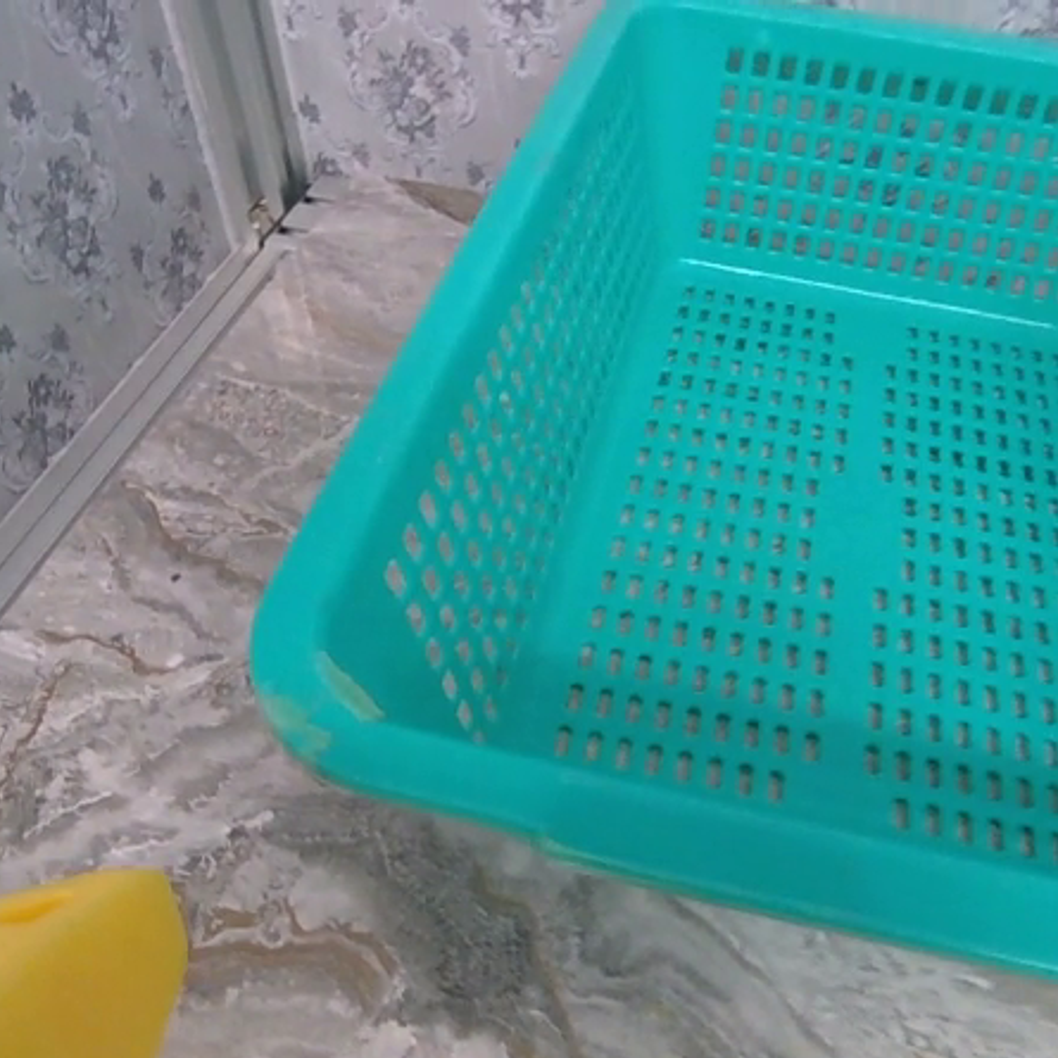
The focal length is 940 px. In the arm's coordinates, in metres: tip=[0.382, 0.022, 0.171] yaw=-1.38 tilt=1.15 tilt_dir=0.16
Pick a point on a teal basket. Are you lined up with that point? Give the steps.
Teal basket: pixel (840, 509)
Spot straight below the gripper: below the picture
Gap right in the picture ≈ 0.085 m
Gap up in the picture ≈ 0.201 m
Picture right, in the arm's axes = (cos(yaw), sin(yaw)) = (cos(-1.38), sin(-1.38)) = (0.190, -0.982)
Picture up, in the arm's axes = (-sin(yaw), cos(yaw)) = (0.982, 0.190)
Move = gap right × picture right + gap up × picture up = 0.085 × (0.190, -0.982) + 0.201 × (0.982, 0.190) = (0.214, -0.045) m
Goal = tip + move = (0.382, 0.022) + (0.214, -0.045) = (0.596, -0.023) m
Length of the move = √(0.214² + (-0.045)²) = 0.219 m
Lined up (within 0.02 m)? 0.219 ≥ 0.02, so no
